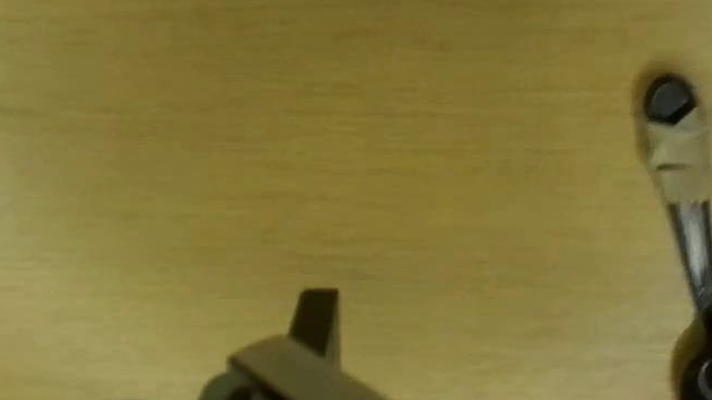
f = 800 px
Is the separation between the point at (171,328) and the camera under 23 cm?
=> No.
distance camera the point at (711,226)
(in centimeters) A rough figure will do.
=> 27 cm or so.
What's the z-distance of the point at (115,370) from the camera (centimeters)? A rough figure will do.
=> The point at (115,370) sits about 34 cm away.
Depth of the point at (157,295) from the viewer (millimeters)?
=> About 326 mm.
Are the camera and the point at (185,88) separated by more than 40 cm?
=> No.
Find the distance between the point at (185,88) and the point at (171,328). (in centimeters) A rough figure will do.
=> I'd say 10 cm.
